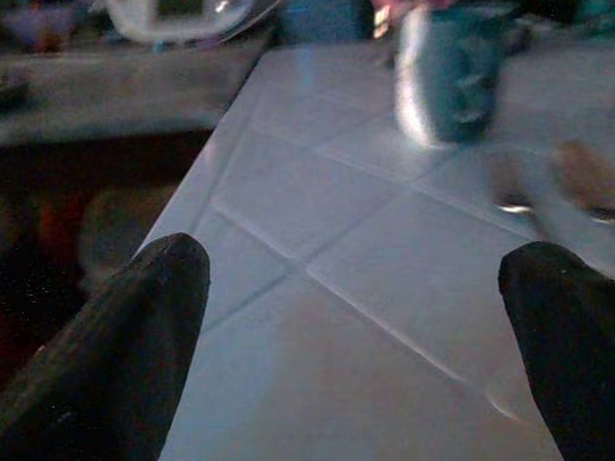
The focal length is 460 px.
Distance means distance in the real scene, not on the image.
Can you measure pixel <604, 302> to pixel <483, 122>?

0.29 m

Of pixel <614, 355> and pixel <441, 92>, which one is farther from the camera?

pixel <441, 92>

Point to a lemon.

not in the image

